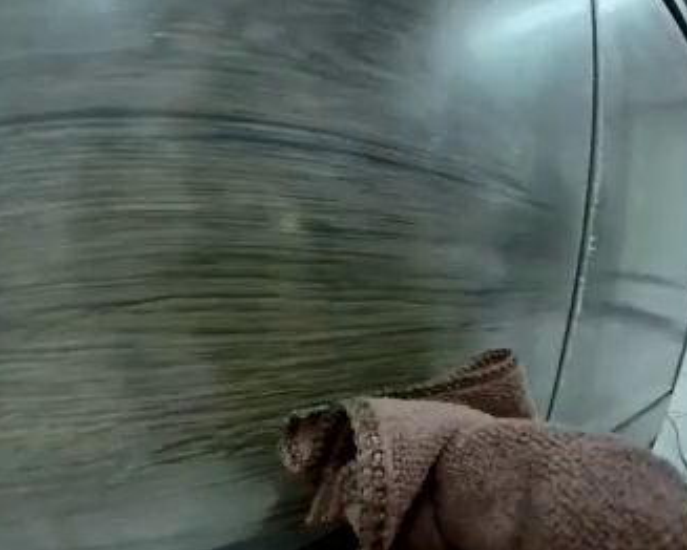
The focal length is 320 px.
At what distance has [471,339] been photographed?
12.8 cm

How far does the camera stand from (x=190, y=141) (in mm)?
85

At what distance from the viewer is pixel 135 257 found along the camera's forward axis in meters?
0.082

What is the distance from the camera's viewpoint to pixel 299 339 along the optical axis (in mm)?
100

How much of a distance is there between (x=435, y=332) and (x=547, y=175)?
0.098 m

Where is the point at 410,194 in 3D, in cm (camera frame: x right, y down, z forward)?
(2.2, -2.9, 11.1)

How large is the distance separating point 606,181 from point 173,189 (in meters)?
0.221

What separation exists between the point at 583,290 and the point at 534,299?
0.051 metres

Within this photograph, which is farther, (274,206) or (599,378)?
(599,378)

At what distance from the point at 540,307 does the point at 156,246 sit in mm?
165

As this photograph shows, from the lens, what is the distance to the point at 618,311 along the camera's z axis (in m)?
0.184

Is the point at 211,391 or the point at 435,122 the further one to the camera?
the point at 435,122

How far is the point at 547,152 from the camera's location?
0.137m

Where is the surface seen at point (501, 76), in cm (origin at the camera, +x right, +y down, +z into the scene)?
(6.2, -9.0, 12.2)

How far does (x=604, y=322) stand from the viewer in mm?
177

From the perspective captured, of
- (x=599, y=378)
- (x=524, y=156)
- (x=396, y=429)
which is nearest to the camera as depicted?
(x=396, y=429)

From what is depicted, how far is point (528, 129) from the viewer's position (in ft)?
0.428

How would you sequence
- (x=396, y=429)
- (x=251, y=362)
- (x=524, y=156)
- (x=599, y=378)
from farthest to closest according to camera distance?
(x=599, y=378) > (x=524, y=156) > (x=251, y=362) > (x=396, y=429)

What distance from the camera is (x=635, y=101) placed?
0.563 feet

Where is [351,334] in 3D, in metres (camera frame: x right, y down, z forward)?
(0.003, 0.020, 0.107)

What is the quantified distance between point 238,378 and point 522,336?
131mm

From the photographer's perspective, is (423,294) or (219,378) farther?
(423,294)
